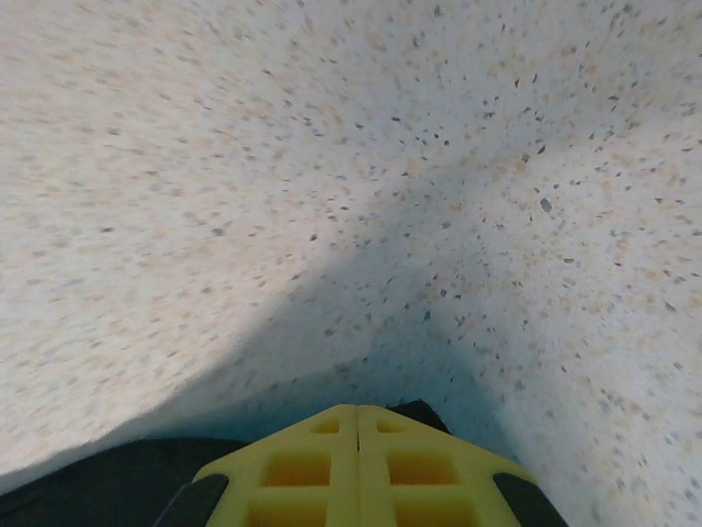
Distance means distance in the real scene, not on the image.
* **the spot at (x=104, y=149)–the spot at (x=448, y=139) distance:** 15.9 centimeters
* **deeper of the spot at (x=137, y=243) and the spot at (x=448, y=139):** The spot at (x=137, y=243)
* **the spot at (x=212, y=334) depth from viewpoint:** 18.9 centimeters
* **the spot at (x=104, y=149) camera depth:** 20.2 centimeters
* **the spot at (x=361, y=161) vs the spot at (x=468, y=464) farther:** The spot at (x=361, y=161)
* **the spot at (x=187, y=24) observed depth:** 19.4 centimeters
